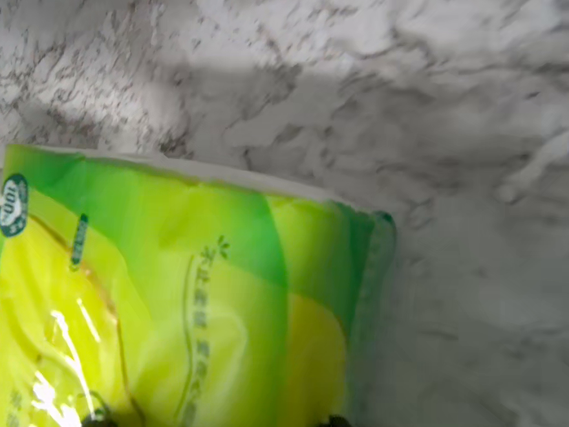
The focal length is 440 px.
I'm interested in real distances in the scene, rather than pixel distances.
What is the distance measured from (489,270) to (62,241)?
10.2 cm

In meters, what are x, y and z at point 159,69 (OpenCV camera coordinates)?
(-0.053, -0.057, 0.175)

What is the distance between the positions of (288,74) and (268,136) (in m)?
0.020

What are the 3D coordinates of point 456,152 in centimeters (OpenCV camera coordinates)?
(4.3, -1.5, 12.0)

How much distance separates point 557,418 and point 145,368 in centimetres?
9.1

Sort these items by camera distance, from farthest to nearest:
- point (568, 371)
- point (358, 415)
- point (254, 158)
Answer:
point (254, 158) > point (358, 415) > point (568, 371)

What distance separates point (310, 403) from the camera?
0.079 metres

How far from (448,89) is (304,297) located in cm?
7.5

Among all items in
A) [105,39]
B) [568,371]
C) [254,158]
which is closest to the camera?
[568,371]

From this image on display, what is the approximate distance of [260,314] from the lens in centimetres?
7.3

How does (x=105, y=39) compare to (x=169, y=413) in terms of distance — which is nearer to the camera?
(x=169, y=413)

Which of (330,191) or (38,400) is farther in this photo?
(330,191)

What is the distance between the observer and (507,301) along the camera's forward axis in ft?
0.371

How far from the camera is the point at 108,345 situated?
0.275 feet

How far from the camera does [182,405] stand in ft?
0.248

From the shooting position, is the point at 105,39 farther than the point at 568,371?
Yes

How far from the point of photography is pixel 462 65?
0.120 metres

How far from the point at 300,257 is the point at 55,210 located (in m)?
0.061

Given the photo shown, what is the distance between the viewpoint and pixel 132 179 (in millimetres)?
86

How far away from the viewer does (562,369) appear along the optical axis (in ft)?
0.354

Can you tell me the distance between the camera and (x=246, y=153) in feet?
0.496

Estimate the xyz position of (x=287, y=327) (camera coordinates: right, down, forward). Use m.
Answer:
(0.000, 0.017, 0.073)

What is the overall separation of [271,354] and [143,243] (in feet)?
0.104
